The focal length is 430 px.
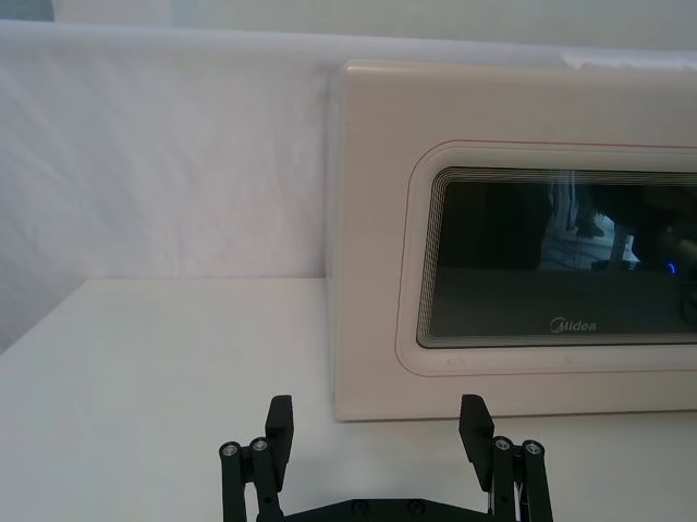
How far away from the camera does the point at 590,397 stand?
1.067 feet

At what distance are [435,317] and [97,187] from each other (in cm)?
44.6

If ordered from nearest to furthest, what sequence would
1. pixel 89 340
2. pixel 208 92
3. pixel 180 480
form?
pixel 180 480 < pixel 89 340 < pixel 208 92

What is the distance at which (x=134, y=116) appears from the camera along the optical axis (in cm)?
49.0

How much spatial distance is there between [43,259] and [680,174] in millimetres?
661

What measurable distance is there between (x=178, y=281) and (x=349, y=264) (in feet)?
1.25

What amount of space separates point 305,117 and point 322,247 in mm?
169

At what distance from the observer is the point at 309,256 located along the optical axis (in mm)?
586

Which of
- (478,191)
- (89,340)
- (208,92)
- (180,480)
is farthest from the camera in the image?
(208,92)

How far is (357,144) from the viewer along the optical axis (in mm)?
233

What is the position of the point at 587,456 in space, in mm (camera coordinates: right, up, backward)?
(165, -137, -301)

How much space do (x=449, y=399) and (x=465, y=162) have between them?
17.4 centimetres

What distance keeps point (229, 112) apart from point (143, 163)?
0.12m

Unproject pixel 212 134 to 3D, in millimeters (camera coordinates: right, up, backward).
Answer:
(-164, 150, -506)

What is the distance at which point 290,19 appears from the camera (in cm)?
54.9

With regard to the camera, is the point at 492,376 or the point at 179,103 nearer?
the point at 492,376

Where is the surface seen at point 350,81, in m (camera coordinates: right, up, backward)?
(-0.001, 0.092, -0.219)

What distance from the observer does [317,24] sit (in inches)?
21.88

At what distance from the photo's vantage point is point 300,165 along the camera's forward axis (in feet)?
1.75

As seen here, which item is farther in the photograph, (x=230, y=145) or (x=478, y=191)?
(x=230, y=145)

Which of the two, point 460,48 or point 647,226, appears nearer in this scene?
point 647,226

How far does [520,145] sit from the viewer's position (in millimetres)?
241

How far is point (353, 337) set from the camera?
28.5 cm
